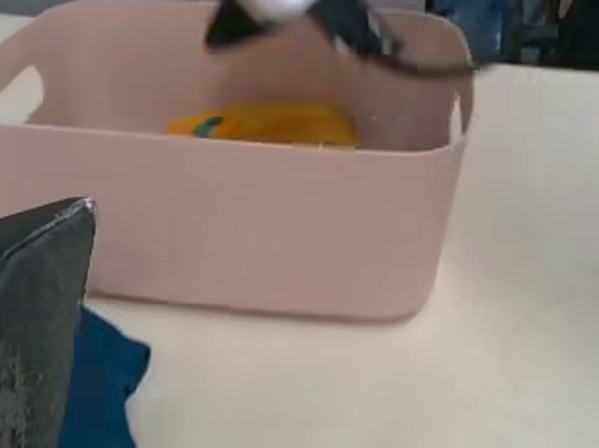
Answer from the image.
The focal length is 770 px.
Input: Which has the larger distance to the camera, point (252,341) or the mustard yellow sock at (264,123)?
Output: The mustard yellow sock at (264,123).
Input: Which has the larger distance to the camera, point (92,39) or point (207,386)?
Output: Point (92,39).
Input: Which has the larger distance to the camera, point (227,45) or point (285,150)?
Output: Point (227,45).
